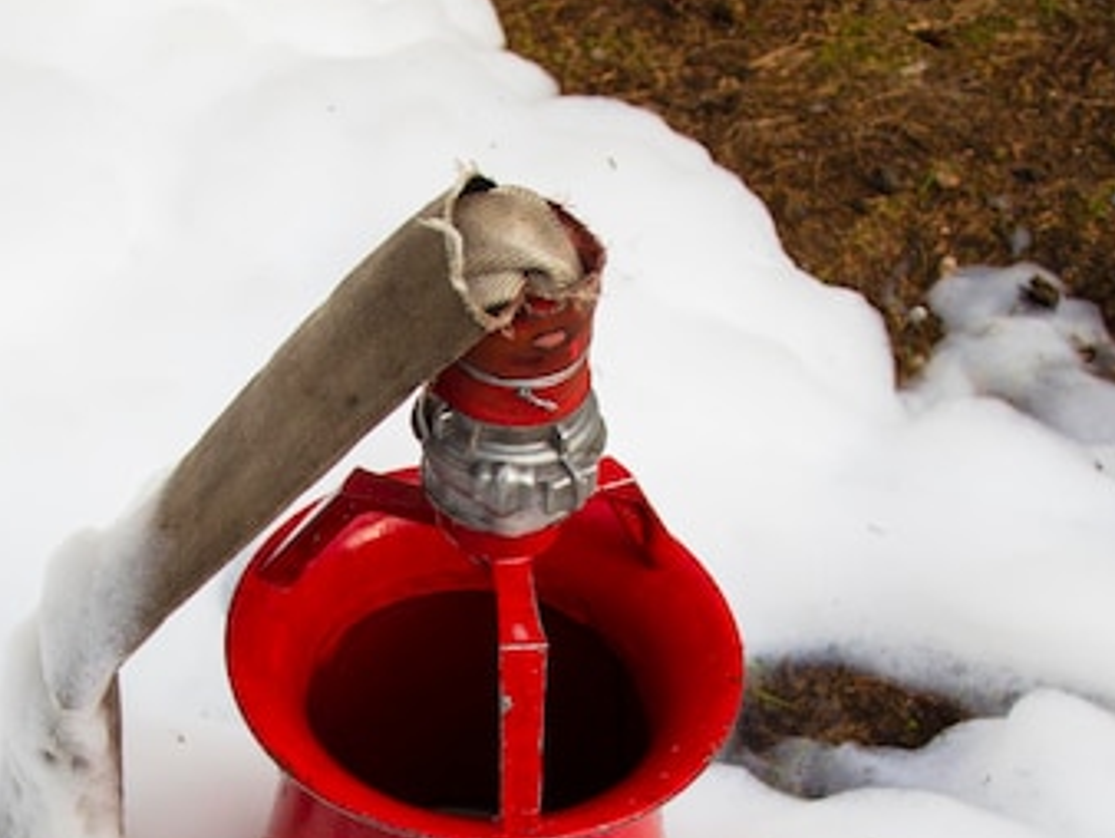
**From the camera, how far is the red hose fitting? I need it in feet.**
4.5 ft

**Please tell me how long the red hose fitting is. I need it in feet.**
0.3 ft

